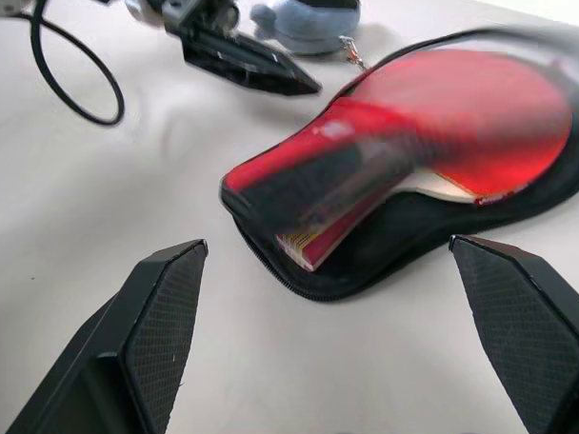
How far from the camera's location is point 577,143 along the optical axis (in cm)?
26.4

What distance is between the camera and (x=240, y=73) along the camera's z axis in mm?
257

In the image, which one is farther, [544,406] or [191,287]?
[191,287]

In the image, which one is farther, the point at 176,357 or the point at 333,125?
the point at 333,125

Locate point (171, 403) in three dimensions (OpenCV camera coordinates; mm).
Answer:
(-24, 38, 77)

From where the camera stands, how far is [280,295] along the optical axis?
0.222m

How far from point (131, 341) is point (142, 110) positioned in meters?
0.307

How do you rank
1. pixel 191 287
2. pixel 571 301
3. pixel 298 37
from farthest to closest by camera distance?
pixel 298 37, pixel 191 287, pixel 571 301

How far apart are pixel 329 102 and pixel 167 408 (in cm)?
27.2

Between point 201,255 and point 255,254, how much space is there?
0.448 ft

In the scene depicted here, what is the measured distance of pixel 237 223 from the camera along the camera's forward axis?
255 millimetres

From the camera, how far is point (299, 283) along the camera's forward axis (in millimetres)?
221

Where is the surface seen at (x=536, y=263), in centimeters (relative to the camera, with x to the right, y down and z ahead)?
(5.1, 1.0, 7.7)

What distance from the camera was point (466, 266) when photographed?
9.9 centimetres

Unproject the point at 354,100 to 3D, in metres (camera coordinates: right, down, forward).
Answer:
(0.047, -0.084, 0.272)

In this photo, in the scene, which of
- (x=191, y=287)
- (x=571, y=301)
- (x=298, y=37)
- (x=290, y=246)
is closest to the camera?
(x=571, y=301)

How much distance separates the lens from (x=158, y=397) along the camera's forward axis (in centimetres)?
7.0

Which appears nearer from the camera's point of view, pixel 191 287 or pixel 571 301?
pixel 571 301

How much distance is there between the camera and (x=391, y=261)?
222 millimetres

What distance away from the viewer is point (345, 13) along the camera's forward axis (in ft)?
1.116

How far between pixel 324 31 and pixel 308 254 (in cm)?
22.5

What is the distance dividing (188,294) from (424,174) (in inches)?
7.68

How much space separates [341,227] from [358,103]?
0.097 metres
